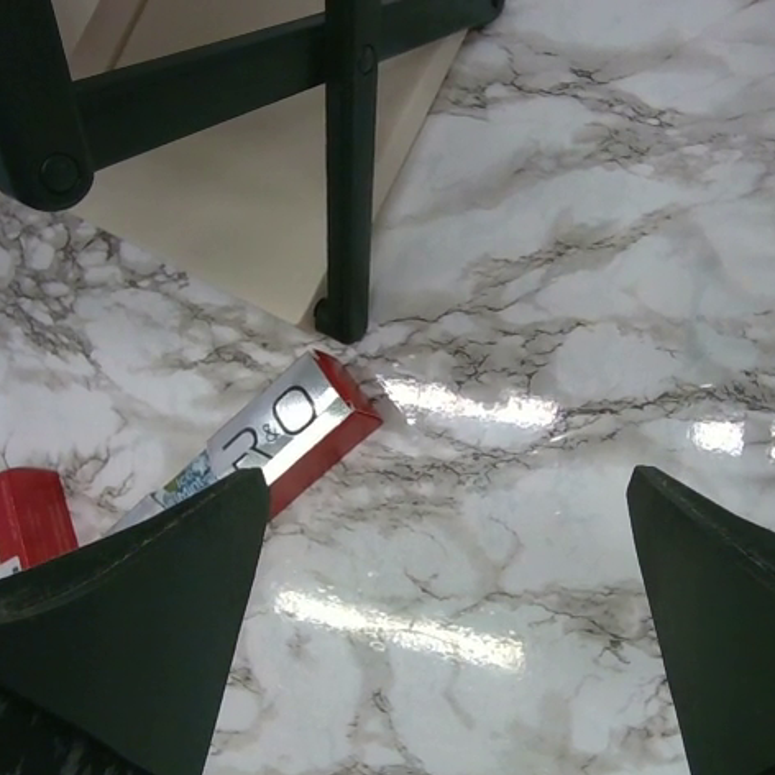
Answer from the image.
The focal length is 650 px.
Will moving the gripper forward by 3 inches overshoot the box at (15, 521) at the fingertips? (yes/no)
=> No.
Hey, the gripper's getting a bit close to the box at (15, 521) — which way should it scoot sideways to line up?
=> left
